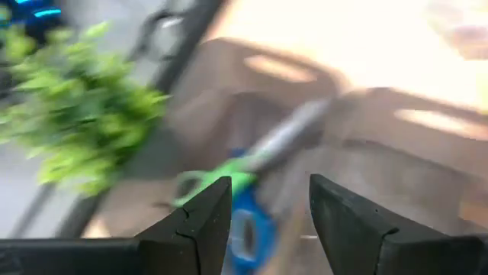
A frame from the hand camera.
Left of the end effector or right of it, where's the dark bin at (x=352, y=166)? Right.
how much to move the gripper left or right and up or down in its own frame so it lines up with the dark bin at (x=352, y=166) Move 9.0 centimeters right and 4.7 centimeters down.
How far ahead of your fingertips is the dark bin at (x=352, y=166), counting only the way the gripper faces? About 11.3 centimeters, forward only.
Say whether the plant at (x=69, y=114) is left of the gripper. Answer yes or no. yes
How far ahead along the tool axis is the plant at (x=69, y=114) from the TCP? The plant at (x=69, y=114): 6.7 centimeters.
